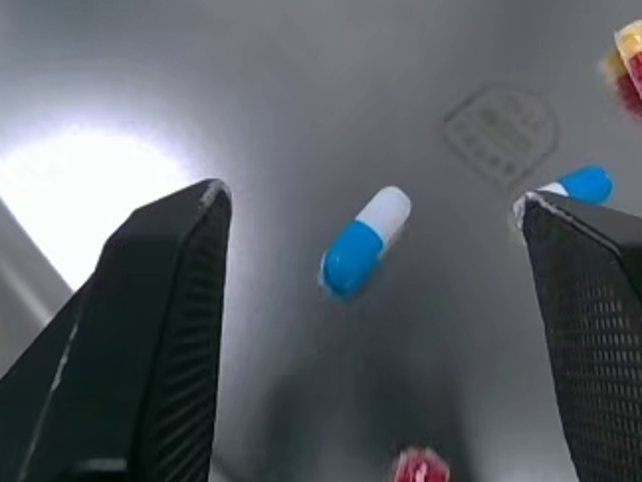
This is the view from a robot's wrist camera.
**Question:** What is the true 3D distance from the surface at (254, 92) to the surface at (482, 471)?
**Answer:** 8.3 centimeters.

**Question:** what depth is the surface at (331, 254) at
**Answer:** 14.0 centimeters.

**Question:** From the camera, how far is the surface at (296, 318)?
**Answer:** 13.8 centimeters.

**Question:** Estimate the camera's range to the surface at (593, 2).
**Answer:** 17.4 centimeters.

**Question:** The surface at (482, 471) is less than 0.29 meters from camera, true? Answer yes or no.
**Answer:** Yes.

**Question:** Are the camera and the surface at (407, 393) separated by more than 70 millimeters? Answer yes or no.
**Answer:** Yes.

